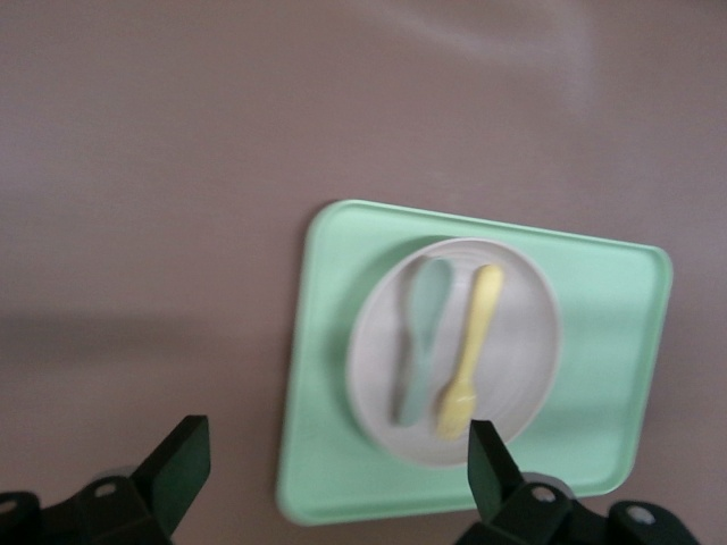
> Give me the depth of the plate. Roughly is fine.
Depth: 392 mm.
